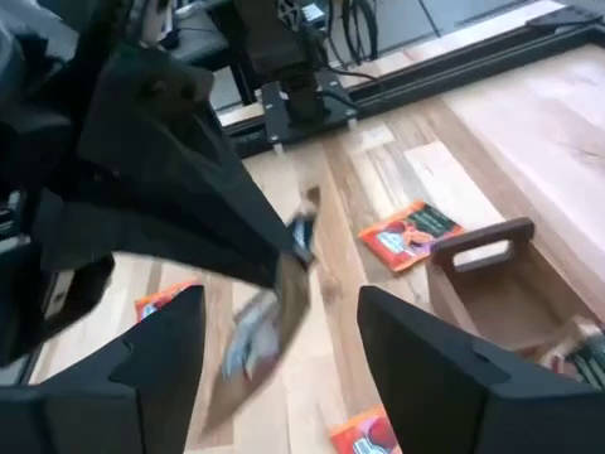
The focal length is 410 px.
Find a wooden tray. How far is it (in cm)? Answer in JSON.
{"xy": [501, 295], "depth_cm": 30.6}
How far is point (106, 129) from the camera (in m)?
0.111
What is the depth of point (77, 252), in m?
0.132
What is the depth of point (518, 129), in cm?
44.5
